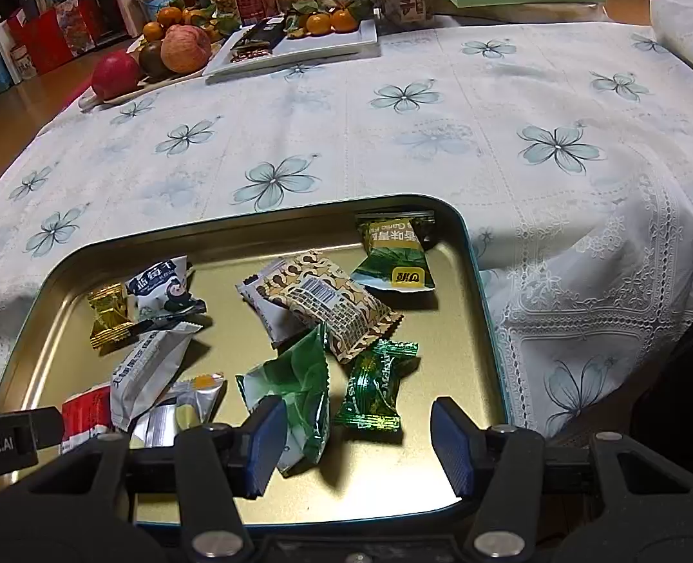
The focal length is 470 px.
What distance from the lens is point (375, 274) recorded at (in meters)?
0.286

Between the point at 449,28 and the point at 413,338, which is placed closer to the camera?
the point at 413,338

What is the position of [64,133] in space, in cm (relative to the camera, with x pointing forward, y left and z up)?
(64.7, 45.2, 23.7)

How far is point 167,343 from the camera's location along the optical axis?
0.900ft

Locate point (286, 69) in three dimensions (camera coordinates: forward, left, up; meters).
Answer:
(0.604, 0.083, 0.287)

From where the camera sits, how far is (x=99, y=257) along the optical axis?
1.125ft

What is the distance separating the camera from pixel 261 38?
2.190 feet

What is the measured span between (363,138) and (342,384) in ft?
0.861

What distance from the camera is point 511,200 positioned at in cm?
34.3

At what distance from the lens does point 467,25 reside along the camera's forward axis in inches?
25.41

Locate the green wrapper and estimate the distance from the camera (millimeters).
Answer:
[299, 394], 221 millimeters

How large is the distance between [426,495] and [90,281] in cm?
30.0

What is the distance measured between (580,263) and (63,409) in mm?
351

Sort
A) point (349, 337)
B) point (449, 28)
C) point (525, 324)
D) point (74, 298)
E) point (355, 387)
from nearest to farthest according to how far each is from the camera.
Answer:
point (355, 387)
point (349, 337)
point (525, 324)
point (74, 298)
point (449, 28)

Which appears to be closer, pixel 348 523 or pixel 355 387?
pixel 348 523

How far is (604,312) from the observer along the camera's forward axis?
0.296 metres

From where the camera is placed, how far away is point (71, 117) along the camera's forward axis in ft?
2.258

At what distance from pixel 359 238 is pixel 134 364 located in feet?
0.551
